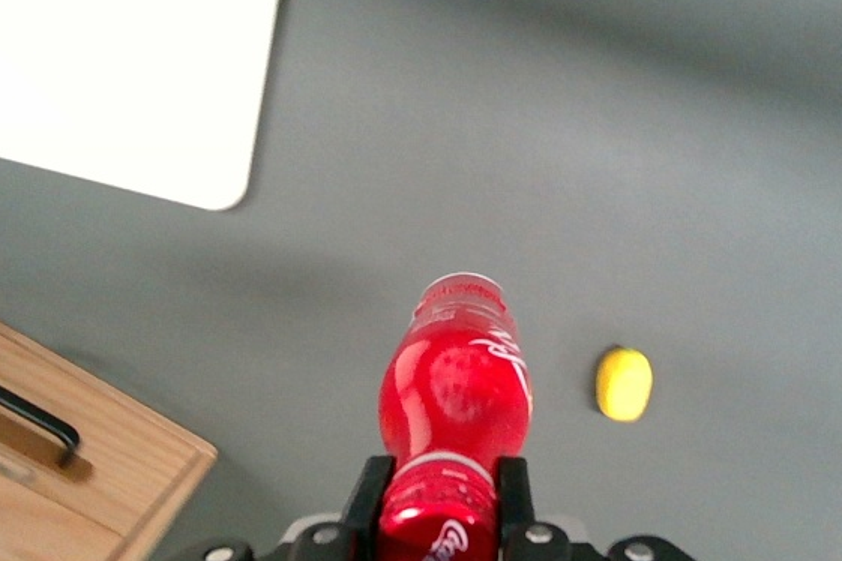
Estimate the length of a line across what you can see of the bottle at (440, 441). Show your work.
True size ≈ 3.6 cm
Opposite edges: (384, 441), (524, 442)
Size in the image = √((524 - 384)² + (442 - 441)²) = 140 px
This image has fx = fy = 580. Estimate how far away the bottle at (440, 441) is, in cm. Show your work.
Distance from the camera = focal length · true size / size in the image = 580 · 3.6 / 140 = 14.9 cm
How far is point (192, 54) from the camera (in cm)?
52.9
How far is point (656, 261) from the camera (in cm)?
61.3
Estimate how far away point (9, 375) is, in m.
0.54
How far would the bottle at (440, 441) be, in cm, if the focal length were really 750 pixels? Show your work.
Distance from the camera = focal length · true size / size in the image = 750 · 3.6 / 140 = 19.3 cm
